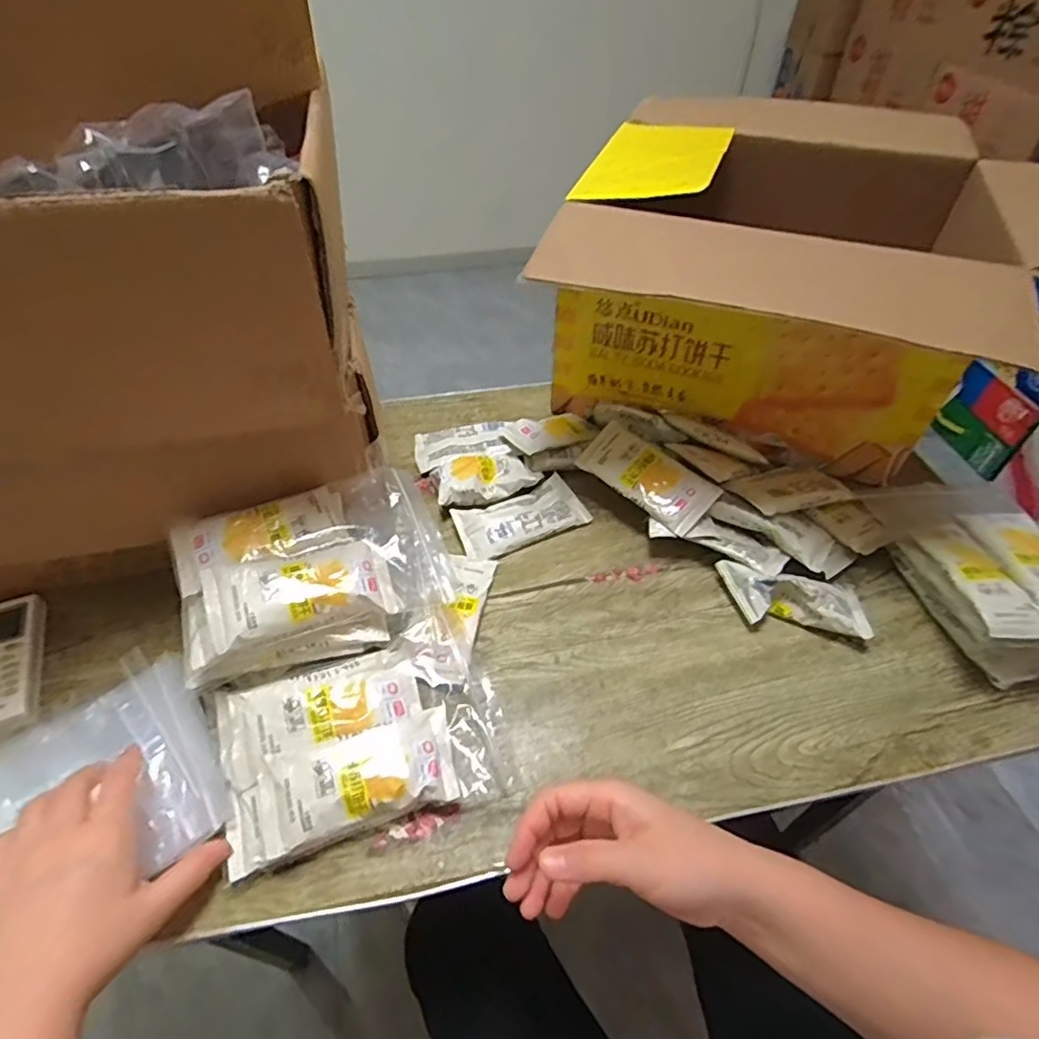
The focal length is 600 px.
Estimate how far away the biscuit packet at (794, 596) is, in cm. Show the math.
Edges: (715, 566), (873, 636)
Actual size: about 15.7 cm
Size in pixels = sqrt((873 - 715)^2 + (636 - 566)^2) = 173 px
Distance from the camera = focal length * actual size / size in pixels = 600 * 15.7 / 173 = 54.5 cm
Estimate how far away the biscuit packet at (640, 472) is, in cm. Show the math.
Edges: (594, 439), (703, 516)
Actual size: about 13.6 cm
Size in pixels = sqrt((703 - 594)^2 + (516 - 439)^2) = 133 px
Distance from the camera = focal length * actual size / size in pixels = 600 * 13.6 / 133 = 61.4 cm
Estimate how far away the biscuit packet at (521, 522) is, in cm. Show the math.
Edges: (459, 540), (579, 499)
Actual size: about 13.1 cm
Size in pixels = sqrt((579 - 459)^2 + (540 - 499)^2) = 127 px
Distance from the camera = focal length * actual size / size in pixels = 600 * 13.1 / 127 = 61.9 cm
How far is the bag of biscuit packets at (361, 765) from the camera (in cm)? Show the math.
Edges: (229, 788), (501, 715)
Actual size: about 21.5 cm
Size in pixels = sqrt((501 - 229)^2 + (788 - 715)^2) = 282 px
Distance from the camera = focal length * actual size / size in pixels = 600 * 21.5 / 282 = 45.7 cm
